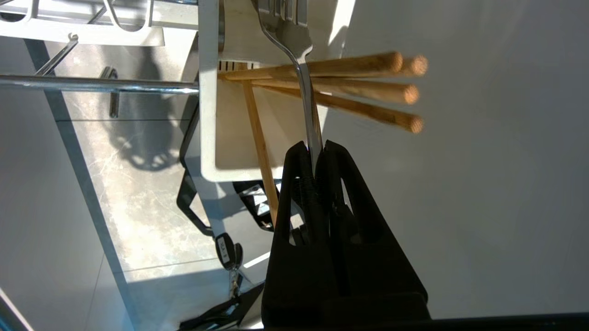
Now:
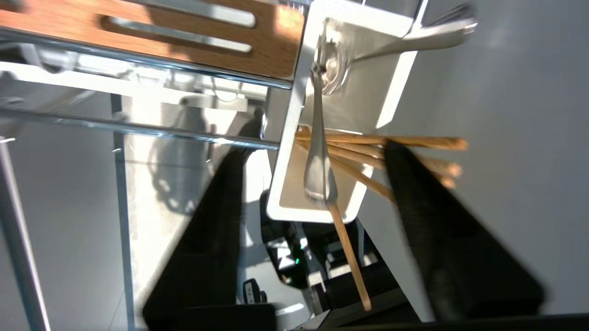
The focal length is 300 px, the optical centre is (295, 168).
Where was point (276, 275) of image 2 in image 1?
[255, 222]
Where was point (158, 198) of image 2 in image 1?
[120, 157]
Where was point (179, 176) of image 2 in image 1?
[138, 130]
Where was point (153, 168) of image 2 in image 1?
[107, 125]
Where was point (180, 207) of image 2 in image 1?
[146, 163]
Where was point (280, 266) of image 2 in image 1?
[259, 213]
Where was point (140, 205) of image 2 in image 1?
[101, 166]
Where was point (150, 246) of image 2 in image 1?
[123, 207]
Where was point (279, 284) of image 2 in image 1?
[259, 231]
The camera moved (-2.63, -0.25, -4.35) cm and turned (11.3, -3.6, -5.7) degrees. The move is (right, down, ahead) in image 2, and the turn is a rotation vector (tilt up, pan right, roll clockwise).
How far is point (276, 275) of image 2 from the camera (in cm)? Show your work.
Match in image 1: (255, 222)
Lens distortion: small
With the camera's turn undone = (255, 222) rotated by (-11.3, 3.6, 5.7) degrees = (264, 282)
Parallax in x = 264 − 276 = -12 px
Pixels from centre = 264 − 295 = -31 px
Depth = (focal length × move right − pixels from centre × move ahead) / parallax = (300 × (-2.63) − (-31) × (-4.35)) / (-12) = (-789 − 134.85) / (-12) = -923.85 / (-12) = 77.0 cm
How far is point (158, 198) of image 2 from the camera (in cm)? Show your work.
Match in image 1: (120, 157)
Lens distortion: small
With the camera's turn undone = (120, 157) rotated by (-11.3, 3.6, 5.7) degrees = (142, 200)
Parallax in x = 142 − 158 = -16 px
Pixels from centre = 142 − 295 = -153 px
Depth = (focal length × move right − pixels from centre × move ahead) / parallax = (300 × (-2.63) − (-153) × (-4.35)) / (-16) = (-789 − 665.55) / (-16) = -1454.55 / (-16) = 90.9 cm
